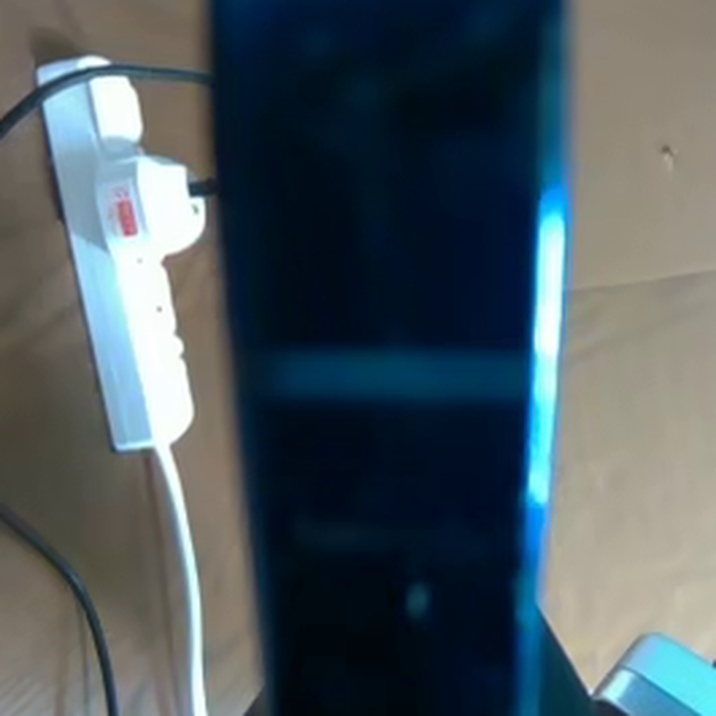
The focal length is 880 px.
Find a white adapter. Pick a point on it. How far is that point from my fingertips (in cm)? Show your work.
Where the fingertips would meet: at (429, 608), depth: about 9.5 cm
White adapter: at (136, 214), depth: about 42.9 cm
Forward = object depth - fingertip depth = 42.9 - 9.5 = 33.4 cm
Right of the fingertips: about -14.7 cm
Down from the fingertips: about -7.4 cm
Distance = sqrt(forward^2 + right^2 + down^2) = sqrt(33.4^2 + (-14.7)^2 + (-7.4)^2) = 37.2 cm
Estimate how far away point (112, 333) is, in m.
0.452
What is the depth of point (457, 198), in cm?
4.7
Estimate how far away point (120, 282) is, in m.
0.451
